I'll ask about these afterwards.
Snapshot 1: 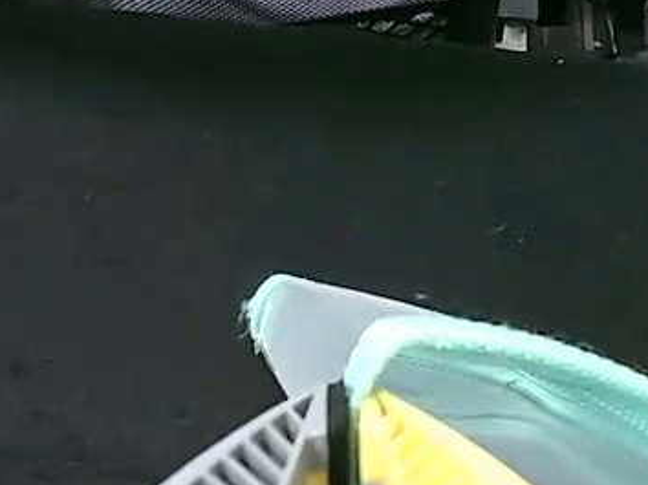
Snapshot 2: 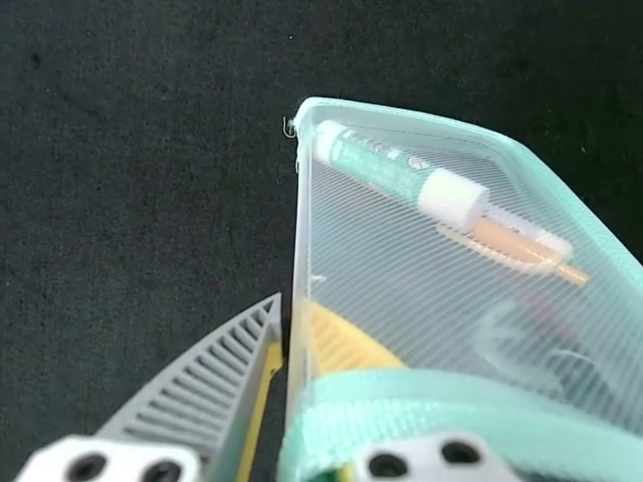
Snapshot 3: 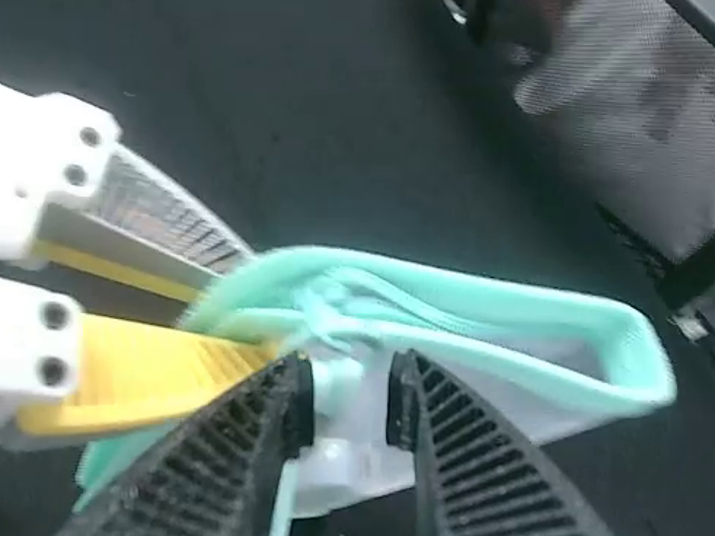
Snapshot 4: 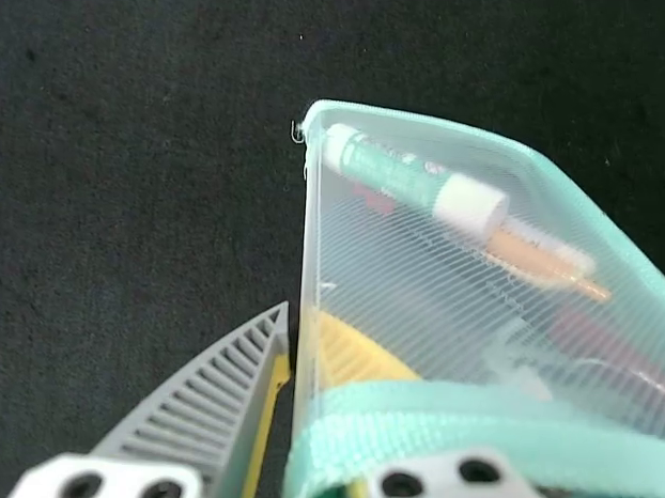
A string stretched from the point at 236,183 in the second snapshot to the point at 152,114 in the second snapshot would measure 0.05 metres.
